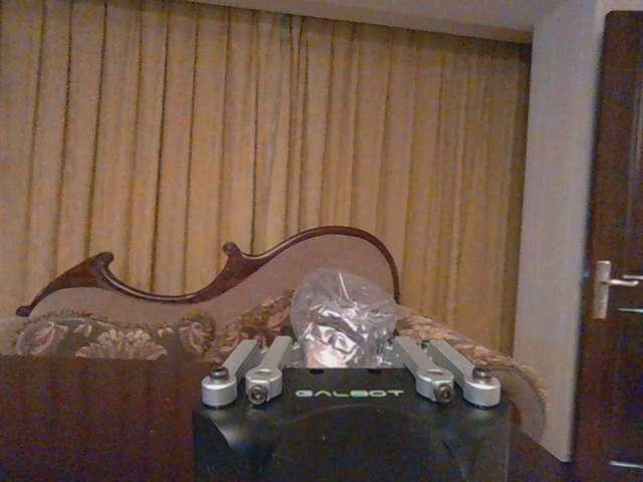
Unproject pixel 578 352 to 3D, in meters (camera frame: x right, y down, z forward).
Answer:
(1.115, 0.469, 1.665)

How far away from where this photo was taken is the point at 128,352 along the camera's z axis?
146.6 centimetres

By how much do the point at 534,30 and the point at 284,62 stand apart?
1.40 m

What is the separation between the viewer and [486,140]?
250.3 centimetres

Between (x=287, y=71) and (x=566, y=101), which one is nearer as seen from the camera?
(x=566, y=101)

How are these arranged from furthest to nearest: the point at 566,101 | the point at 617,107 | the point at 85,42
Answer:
1. the point at 85,42
2. the point at 566,101
3. the point at 617,107

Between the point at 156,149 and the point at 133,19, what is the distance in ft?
2.47

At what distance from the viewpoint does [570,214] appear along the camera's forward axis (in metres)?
1.76

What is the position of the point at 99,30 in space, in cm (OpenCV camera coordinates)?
(-123.6, -121.1, 220.8)

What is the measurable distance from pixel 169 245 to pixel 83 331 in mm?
872

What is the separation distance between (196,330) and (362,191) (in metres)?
1.32

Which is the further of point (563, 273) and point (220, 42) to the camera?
point (220, 42)

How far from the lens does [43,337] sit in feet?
4.73

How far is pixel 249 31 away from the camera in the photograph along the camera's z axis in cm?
230.7

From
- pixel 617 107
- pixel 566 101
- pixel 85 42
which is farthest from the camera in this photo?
pixel 85 42

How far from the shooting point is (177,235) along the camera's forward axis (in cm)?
229.4

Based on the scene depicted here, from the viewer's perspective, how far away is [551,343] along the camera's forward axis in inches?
72.04

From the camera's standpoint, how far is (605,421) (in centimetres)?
161.0

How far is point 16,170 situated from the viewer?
7.129 ft

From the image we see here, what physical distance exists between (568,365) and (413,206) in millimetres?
1184

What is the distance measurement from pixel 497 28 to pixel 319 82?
3.570ft

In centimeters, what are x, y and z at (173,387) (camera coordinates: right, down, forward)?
(-20.3, 20.3, 55.1)
